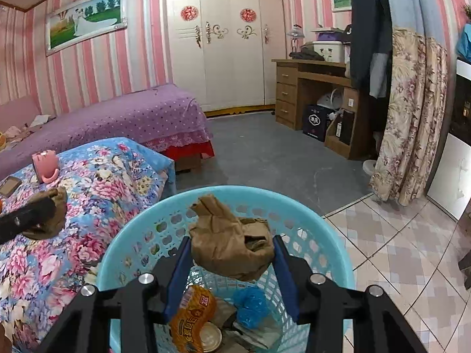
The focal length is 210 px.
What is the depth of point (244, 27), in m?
2.003
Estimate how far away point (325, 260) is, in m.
0.191
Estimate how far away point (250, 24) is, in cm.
200.2
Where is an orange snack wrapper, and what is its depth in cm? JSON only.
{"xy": [196, 311], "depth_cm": 29.2}
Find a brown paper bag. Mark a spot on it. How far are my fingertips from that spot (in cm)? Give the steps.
Where the fingertips would meet: pixel (232, 243), depth ≈ 12.9 cm
Brown paper bag: pixel (231, 246), depth ≈ 9.8 cm
Forward = object depth - fingertip depth = 9.8 - 12.9 = -3.1 cm
Right of the fingertips ≈ -0.1 cm
Down from the fingertips ≈ -0.7 cm
Straight-line distance = √(forward² + right² + down²) = √((-3.1)² + (-0.1)² + (-0.7)²) = 3.2 cm
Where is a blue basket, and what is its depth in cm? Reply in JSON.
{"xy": [157, 230], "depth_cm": 25.0}
